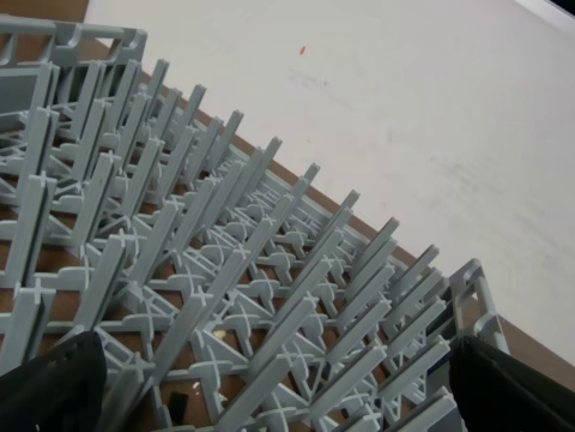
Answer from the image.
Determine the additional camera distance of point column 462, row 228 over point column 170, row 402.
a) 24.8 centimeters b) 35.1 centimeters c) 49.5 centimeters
b
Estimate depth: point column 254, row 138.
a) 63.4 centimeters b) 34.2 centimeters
a
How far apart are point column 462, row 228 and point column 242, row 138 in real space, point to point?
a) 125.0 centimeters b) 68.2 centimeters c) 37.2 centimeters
c
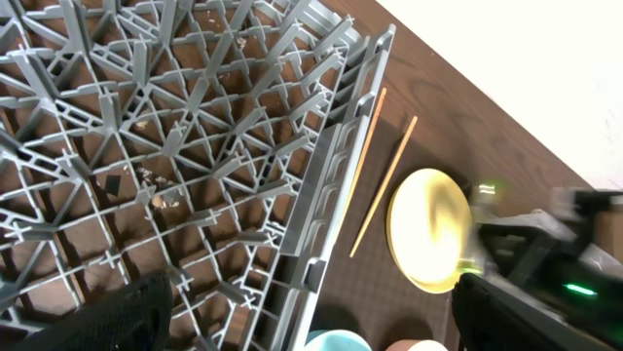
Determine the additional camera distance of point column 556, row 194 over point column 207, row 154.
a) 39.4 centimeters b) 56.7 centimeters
a
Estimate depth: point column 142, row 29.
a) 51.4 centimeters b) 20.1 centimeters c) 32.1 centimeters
c
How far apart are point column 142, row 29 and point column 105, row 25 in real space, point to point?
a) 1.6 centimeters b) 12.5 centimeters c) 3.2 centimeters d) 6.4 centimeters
c
